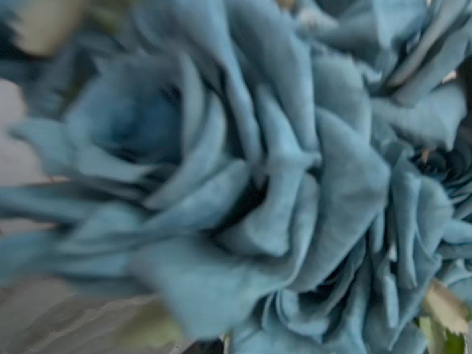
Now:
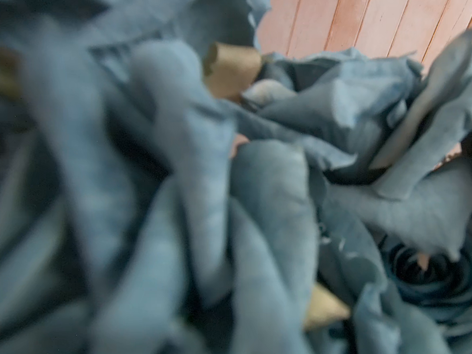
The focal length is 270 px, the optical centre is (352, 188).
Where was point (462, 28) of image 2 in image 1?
out of view
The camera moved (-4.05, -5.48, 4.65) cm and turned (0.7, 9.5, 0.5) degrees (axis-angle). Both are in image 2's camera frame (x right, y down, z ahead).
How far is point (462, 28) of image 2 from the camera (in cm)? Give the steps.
Same point in image 1: out of view, so can't triangulate
Depth ≈ 49.4 cm
